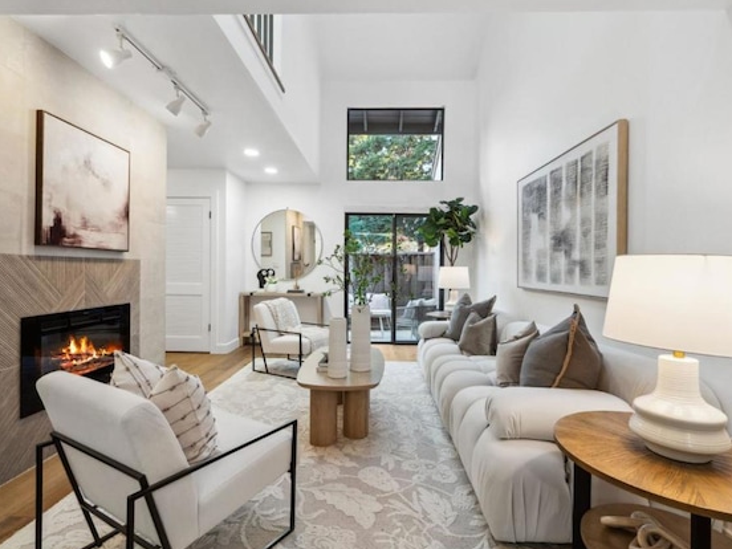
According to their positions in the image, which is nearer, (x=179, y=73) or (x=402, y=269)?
(x=179, y=73)

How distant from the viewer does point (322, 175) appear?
6.16 metres

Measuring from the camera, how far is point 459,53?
227 inches

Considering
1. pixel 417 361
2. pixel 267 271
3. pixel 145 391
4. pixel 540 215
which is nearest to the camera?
pixel 145 391

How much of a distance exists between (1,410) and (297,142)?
3.39 metres

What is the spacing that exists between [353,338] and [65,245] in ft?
6.53

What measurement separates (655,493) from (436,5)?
1890mm

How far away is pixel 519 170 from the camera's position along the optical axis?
402 centimetres

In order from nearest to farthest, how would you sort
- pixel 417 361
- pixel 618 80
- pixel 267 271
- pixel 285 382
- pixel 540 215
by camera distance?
1. pixel 618 80
2. pixel 540 215
3. pixel 285 382
4. pixel 417 361
5. pixel 267 271

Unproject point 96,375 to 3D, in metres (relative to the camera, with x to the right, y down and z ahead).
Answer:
(-1.96, 0.74, 2.83)

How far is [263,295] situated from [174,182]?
77.6 inches

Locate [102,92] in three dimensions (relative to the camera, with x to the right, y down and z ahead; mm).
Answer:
(-1921, -1331, 2857)

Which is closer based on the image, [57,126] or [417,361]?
[57,126]

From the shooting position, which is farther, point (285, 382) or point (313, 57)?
point (313, 57)

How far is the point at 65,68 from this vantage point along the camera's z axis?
2.52 m

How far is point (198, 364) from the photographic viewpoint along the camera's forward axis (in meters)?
4.75

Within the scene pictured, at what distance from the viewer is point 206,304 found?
17.5ft

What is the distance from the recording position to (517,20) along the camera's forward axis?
13.5 feet

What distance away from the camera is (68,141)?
2514mm

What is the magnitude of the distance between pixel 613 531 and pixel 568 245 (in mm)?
1974

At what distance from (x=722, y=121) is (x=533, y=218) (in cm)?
191

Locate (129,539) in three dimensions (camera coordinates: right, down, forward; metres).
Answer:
(-0.71, 0.80, 1.17)

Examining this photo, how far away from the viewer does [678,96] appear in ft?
6.07
